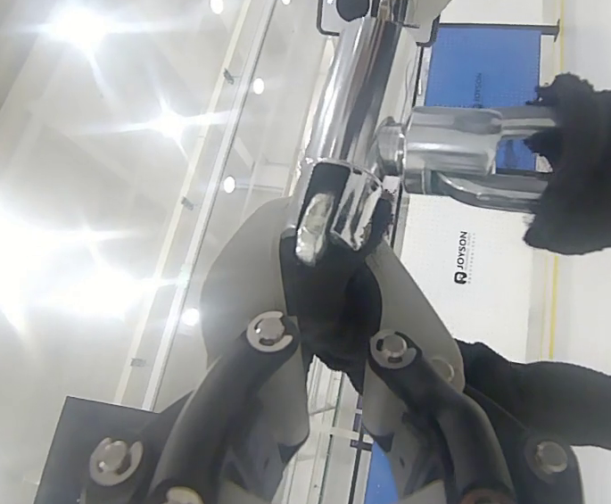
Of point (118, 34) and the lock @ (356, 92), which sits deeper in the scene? point (118, 34)
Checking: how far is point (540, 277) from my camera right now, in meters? 2.977
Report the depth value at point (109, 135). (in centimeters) 400.2
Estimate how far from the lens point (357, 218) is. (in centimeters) 10.7
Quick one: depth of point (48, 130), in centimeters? 375.0
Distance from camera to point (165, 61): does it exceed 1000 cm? No
